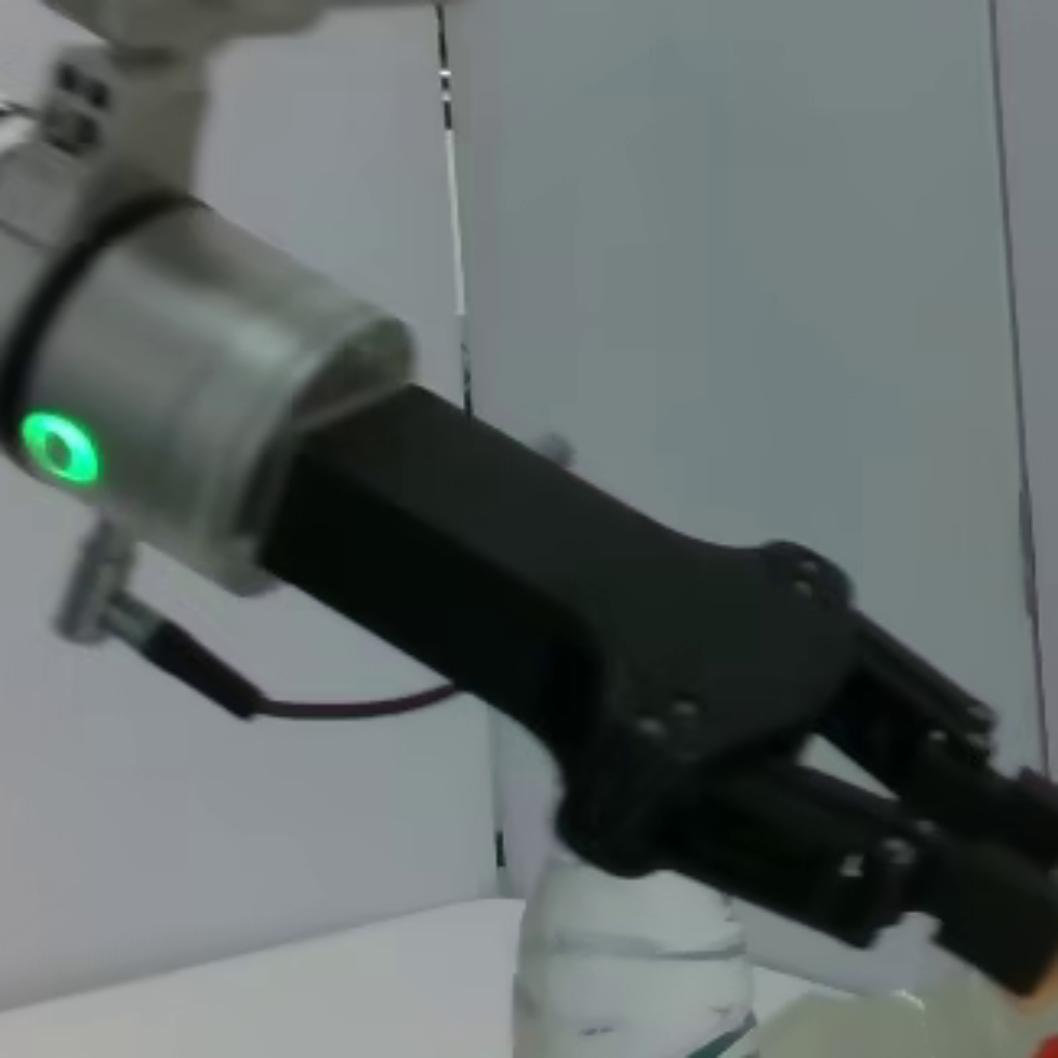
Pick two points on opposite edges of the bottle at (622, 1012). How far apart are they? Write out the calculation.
Real size ≈ 5.8 cm
Opposite edges: (514, 1012), (751, 1012)
Apparent size = 751 - 514 = 237 px
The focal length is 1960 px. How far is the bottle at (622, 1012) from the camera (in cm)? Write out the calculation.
Distance = focal length * real size / apparent size = 1960 * 5.8 / 237 = 48.0 cm
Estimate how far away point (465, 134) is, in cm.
105.9
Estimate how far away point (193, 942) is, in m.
0.96
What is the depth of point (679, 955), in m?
0.48
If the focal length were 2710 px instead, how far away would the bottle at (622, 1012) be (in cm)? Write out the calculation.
Distance = focal length * real size / apparent size = 2710 * 5.8 / 237 = 66.3 cm
